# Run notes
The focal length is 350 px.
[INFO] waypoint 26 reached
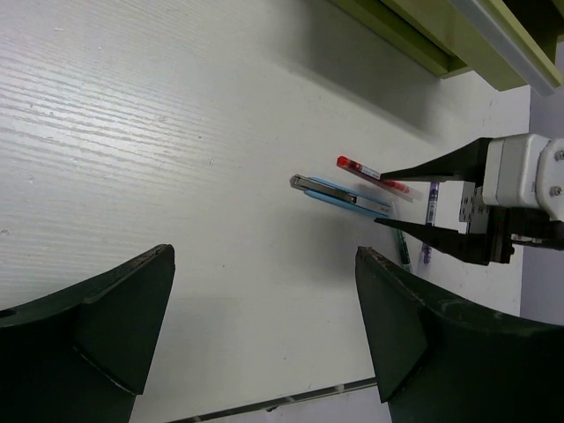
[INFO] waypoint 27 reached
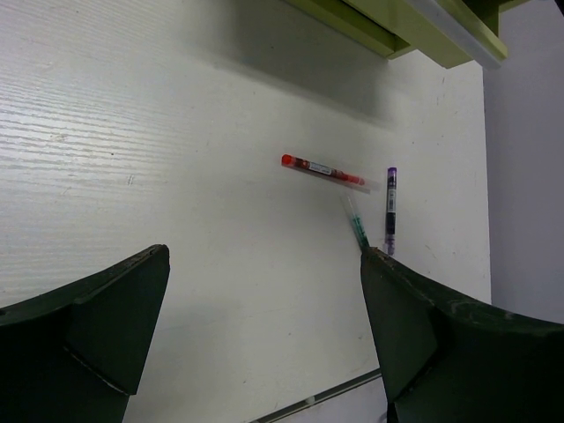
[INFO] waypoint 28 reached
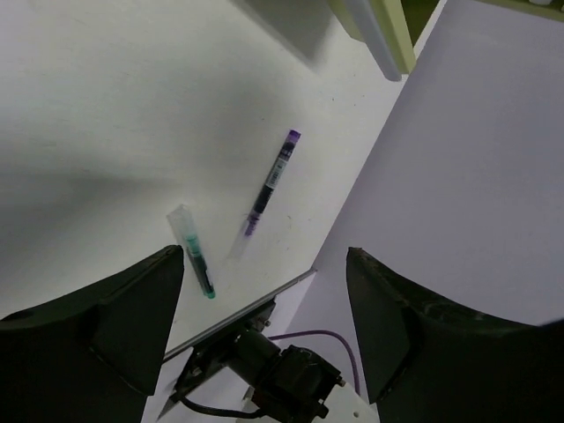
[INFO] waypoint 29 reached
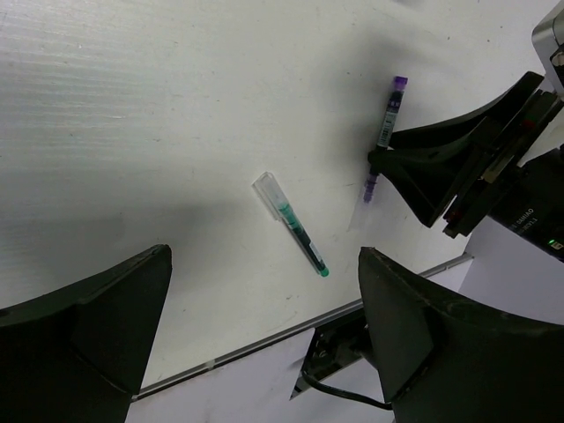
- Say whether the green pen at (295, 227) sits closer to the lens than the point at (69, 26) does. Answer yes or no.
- no
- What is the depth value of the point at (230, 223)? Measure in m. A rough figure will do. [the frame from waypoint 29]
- about 0.25 m
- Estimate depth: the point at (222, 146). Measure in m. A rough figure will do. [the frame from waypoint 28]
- about 0.25 m
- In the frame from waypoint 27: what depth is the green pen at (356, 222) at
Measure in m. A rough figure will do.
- about 0.39 m
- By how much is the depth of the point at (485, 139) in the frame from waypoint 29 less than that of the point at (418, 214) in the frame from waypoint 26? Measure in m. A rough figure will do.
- 0.25 m
